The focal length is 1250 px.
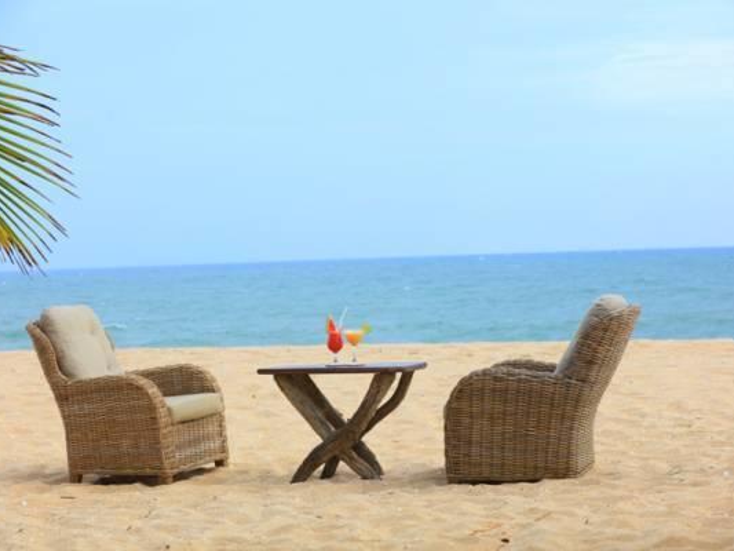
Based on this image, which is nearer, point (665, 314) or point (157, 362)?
point (157, 362)

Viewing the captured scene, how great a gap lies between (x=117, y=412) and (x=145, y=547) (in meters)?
1.63

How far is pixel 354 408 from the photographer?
9110 millimetres

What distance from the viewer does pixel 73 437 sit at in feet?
20.8

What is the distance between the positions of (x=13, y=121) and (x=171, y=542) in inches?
96.7

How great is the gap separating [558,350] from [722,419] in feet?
18.2

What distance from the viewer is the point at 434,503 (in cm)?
522

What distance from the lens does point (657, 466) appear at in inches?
238

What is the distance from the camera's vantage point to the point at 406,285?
156ft

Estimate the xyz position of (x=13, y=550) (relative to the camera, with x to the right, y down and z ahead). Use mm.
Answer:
(-1296, 1006, 4590)

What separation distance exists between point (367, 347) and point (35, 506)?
9.62 metres

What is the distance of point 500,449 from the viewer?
18.6 feet

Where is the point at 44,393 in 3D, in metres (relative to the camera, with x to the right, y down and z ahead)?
(-2.65, 0.97, 10.32)

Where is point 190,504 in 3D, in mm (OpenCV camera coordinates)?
(-775, 1009, 5509)

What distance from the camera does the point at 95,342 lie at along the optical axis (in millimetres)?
6642

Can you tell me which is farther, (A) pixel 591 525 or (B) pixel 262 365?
(B) pixel 262 365

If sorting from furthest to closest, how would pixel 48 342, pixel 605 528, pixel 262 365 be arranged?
pixel 262 365, pixel 48 342, pixel 605 528

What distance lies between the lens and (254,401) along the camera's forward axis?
9.47 m

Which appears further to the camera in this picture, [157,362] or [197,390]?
[157,362]

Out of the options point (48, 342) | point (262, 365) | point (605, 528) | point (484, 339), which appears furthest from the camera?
point (484, 339)

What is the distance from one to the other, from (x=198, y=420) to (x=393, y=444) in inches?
54.4

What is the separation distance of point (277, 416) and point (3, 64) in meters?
6.21

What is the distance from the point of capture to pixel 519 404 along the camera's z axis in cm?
562
